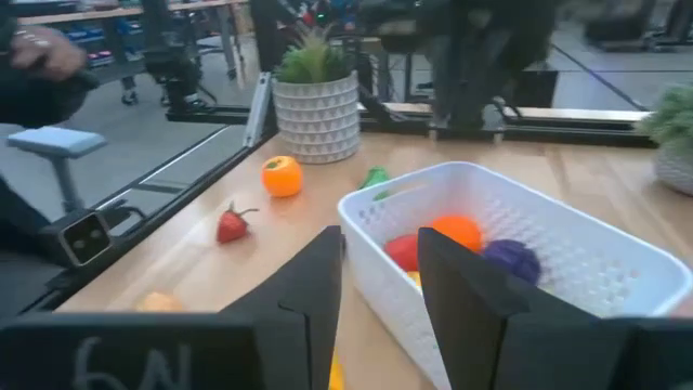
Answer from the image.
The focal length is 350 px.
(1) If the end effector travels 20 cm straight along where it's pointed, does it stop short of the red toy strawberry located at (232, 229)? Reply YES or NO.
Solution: YES
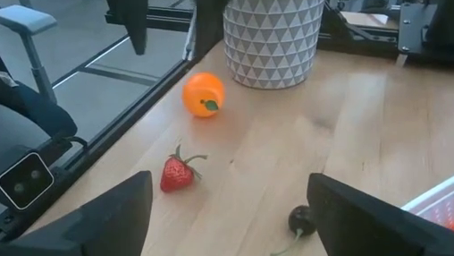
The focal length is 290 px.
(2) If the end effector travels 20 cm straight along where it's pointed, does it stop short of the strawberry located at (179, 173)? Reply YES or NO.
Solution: NO
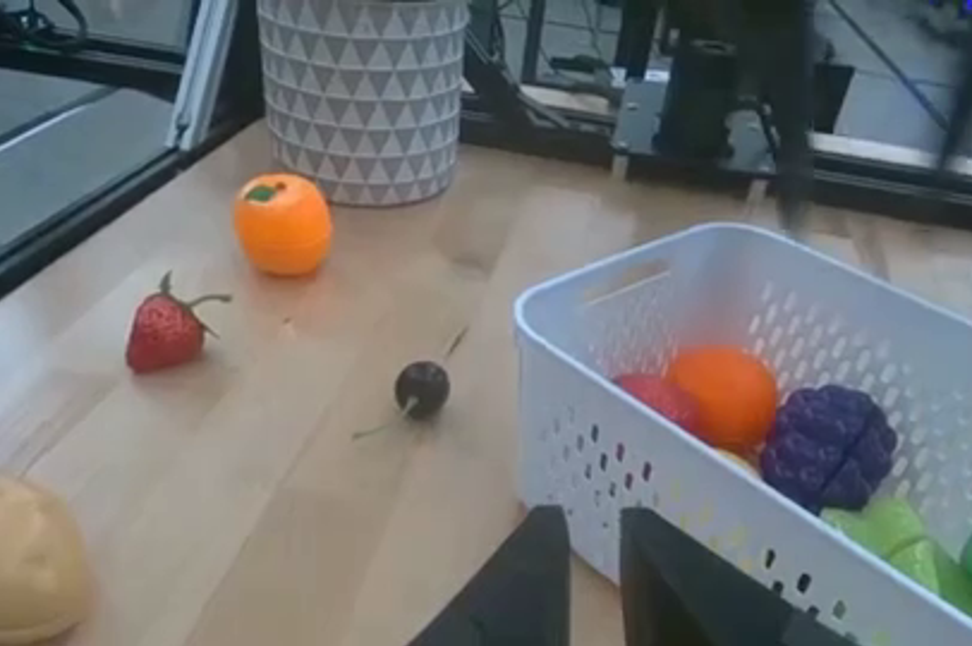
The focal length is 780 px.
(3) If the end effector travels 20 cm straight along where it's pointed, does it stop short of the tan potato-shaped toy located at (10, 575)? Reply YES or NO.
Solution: NO
